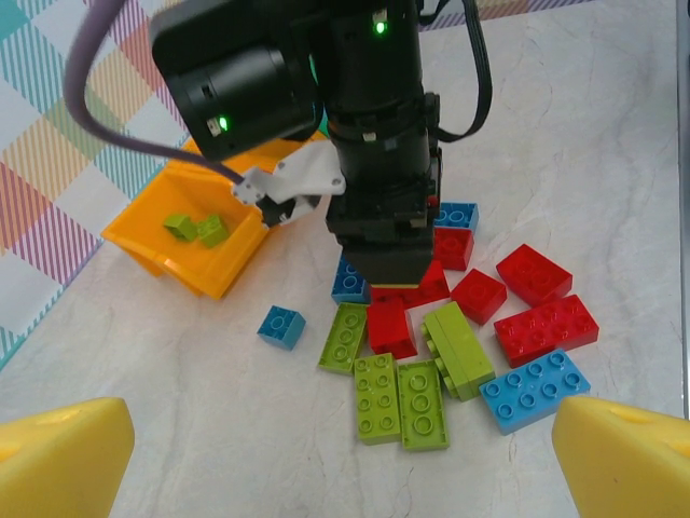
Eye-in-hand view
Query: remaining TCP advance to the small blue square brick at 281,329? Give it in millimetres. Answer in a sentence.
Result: Only counting the approach direction, the small blue square brick at 281,329 is forward of the fingertip plane by 255 millimetres.
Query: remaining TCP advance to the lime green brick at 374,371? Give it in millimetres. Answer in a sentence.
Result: Only counting the approach direction, the lime green brick at 374,371 is forward of the fingertip plane by 193 millimetres.
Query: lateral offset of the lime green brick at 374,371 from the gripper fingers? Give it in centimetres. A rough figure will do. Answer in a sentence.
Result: With respect to the gripper tips, the lateral displacement of the lime green brick at 374,371 is 3 centimetres right.
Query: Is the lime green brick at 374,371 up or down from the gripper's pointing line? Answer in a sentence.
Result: In the tool frame, the vertical direction toward the lime green brick at 374,371 is down.
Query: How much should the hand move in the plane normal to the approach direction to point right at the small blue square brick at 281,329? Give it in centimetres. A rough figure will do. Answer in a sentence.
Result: The in-plane displacement from the gripper axis to the small blue square brick at 281,329 amounts to 5 centimetres left and 16 centimetres down.
